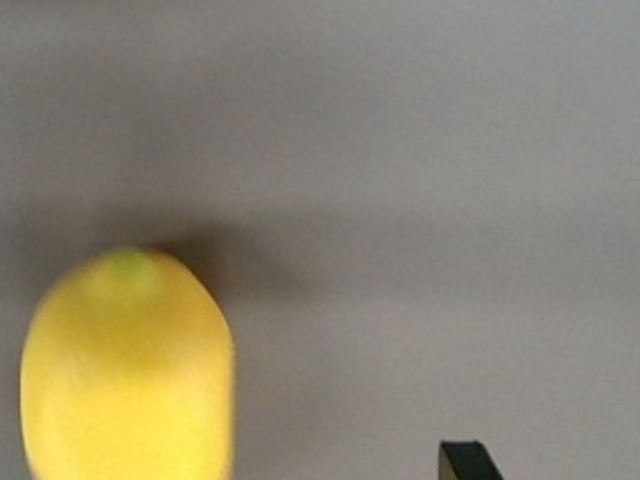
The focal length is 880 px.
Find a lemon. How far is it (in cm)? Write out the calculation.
Location: (182, 478)
Opposite edges: (19, 403), (234, 403)
Apparent size = 234 - 19 = 215 px
Actual size ≈ 5.8 cm
Depth = focal length × actual size / apparent size = 880 × 5.8 / 215 = 23.7 cm
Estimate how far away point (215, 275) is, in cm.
27.1
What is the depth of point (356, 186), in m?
0.26
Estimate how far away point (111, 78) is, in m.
0.25
